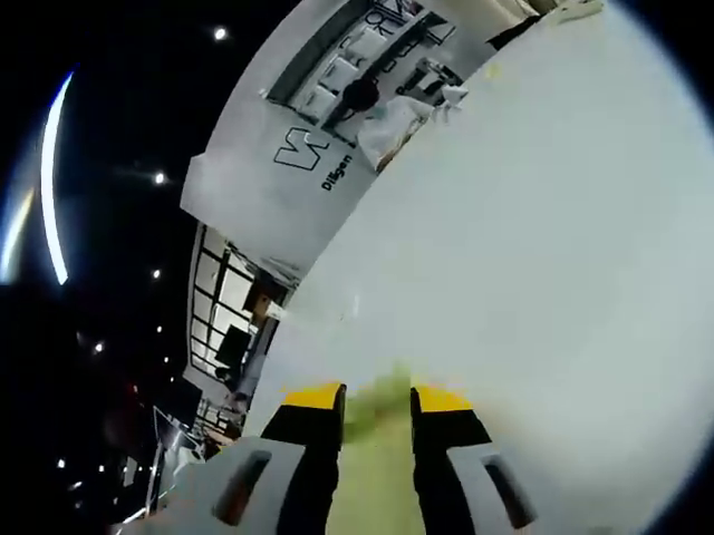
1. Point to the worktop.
(536, 245)
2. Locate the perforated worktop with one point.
This photo doesn't show any perforated worktop.
